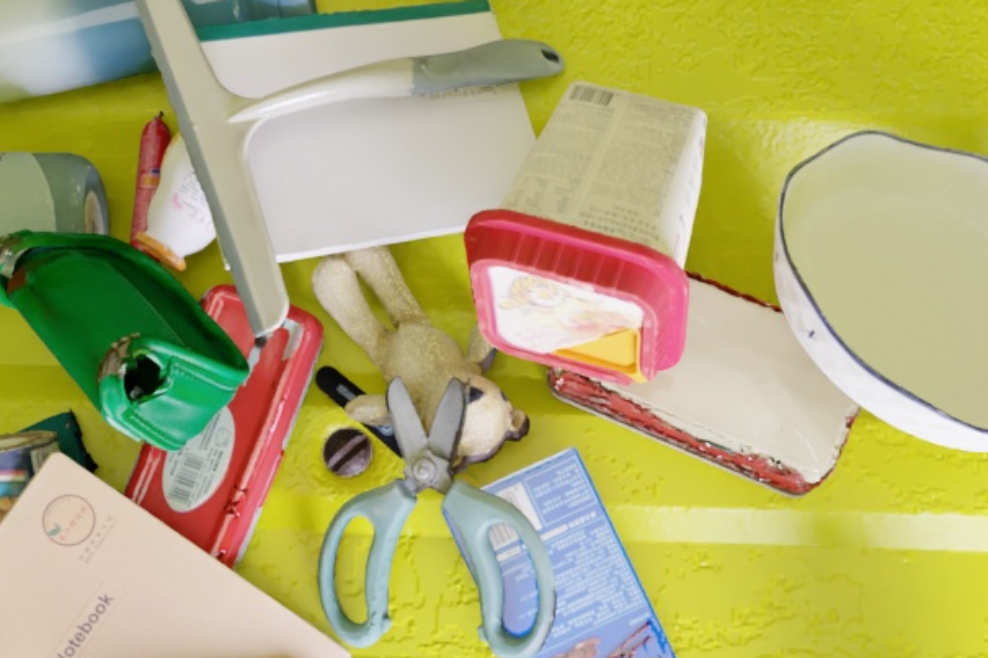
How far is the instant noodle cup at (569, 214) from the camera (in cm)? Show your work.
Edge pixels: (584, 81), (584, 375)
Actual span ~ 15.4 cm
Span in the image = 375 - 81 = 294 px
Focal length ~ 1500 px
Distance from the camera = focal length * actual span / span in the image = 1500 * 15.4 / 294 = 78.6 cm
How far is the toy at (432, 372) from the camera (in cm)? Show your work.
Edge pixels: (321, 257), (518, 441)
Actual span ~ 15.5 cm
Span in the image = sqrt((518 - 321)**2 + (441 - 257)**2) = 270 px
Distance from the camera = focal length * actual span / span in the image = 1500 * 15.5 / 270 = 86.1 cm
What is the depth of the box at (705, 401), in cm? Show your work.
Edge pixels: (547, 372), (818, 485)
Actual span ~ 16.4 cm
Span in the image = sqrt((818 - 547)**2 + (485 - 372)**2) = 294 px
Distance from the camera = focal length * actual span / span in the image = 1500 * 16.4 / 294 = 83.7 cm
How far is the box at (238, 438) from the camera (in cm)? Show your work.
Edge pixels: (295, 307), (198, 547)
Actual span ~ 15.2 cm
Span in the image = sqrt((295 - 198)**2 + (547 - 307)**2) = 259 px
Distance from the camera = focal length * actual span / span in the image = 1500 * 15.2 / 259 = 88.0 cm
